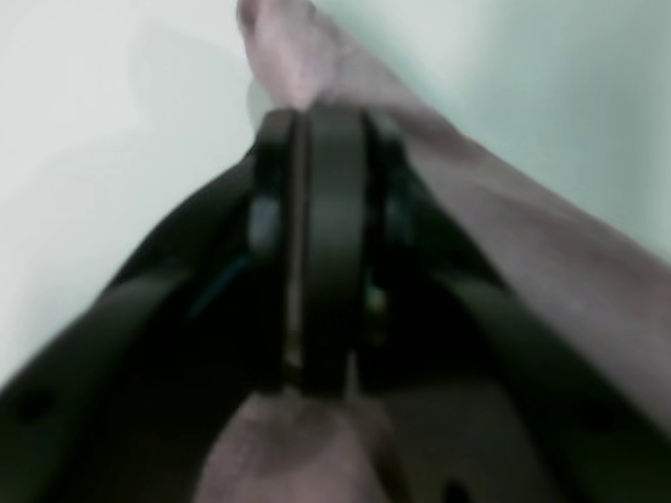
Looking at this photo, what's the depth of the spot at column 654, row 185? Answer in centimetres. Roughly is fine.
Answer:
19
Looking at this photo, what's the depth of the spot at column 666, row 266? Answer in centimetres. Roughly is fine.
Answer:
18
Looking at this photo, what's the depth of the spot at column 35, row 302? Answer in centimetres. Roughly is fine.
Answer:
15
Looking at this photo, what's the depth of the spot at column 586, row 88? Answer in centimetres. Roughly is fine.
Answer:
18
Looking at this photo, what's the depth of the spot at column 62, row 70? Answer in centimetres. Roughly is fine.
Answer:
15
